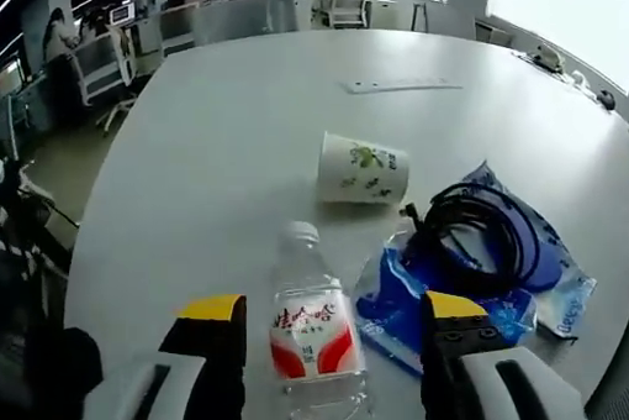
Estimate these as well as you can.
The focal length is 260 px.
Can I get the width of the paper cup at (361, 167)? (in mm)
55mm
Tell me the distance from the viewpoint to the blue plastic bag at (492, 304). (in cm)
16.6cm
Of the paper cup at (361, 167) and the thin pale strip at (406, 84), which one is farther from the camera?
The thin pale strip
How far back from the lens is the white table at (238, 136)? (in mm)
341mm
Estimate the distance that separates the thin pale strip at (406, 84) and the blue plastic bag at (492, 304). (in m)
0.454m
